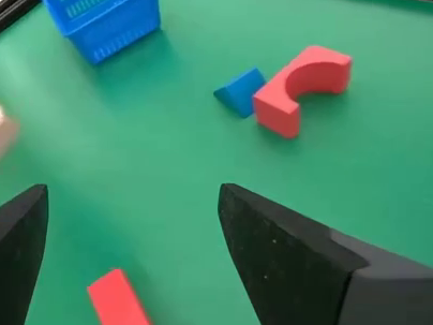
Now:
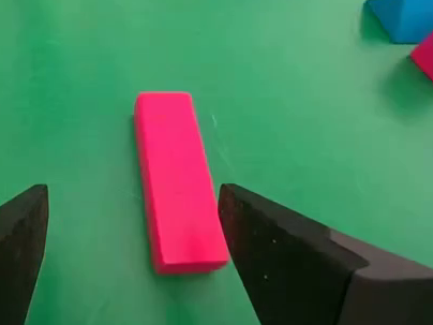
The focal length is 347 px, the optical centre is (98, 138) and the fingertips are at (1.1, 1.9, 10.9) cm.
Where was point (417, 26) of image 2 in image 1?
[244, 100]
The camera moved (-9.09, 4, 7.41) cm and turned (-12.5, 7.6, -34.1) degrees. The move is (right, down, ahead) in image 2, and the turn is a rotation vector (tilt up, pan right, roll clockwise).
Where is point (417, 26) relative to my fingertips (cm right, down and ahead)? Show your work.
Same point in image 1: (244, 100)
Lens distortion: small
Without the rotation = (244, 100) rotated by (12.5, -7.6, 34.1) degrees = (215, 104)
Disparity in x = 215 - 417 = -202 px
Pixels from centre = 215 - 98 = 117 px
Depth = (focal length * move right - pixels from centre * move ahead) / disparity = (347 * (-9.09) - 117 * 7.41) / (-202) = (-3154.23 - 866.97) / (-202) = -4021.2 / (-202) = 19.9 cm
Right of the camera ~ 18.5 cm
Down from the camera ~ -6.5 cm
From the fingertips = (right, down, depth) - fingertips = (18.5, -6.5, 19.9) - (1.1, 1.9, 10.9) = (17.4, -8.4, 9.0) cm
Between the fingers? no
